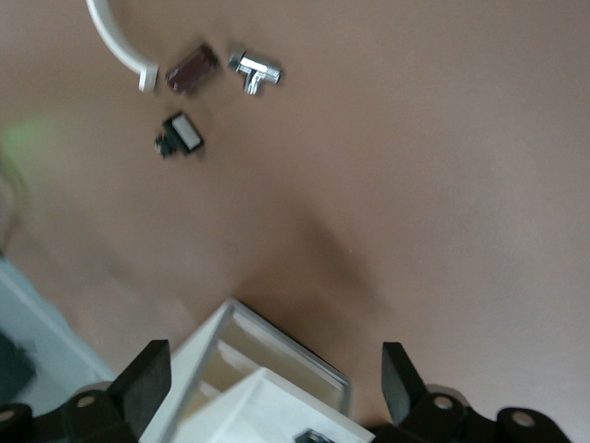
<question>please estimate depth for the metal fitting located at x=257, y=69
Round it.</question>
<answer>approx. 16 inches</answer>
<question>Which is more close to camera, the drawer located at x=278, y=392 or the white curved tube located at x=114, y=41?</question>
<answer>the drawer</answer>
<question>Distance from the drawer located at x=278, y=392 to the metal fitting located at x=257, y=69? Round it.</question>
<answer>approx. 13 inches</answer>
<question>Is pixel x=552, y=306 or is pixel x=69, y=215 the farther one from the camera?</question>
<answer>pixel x=69, y=215</answer>
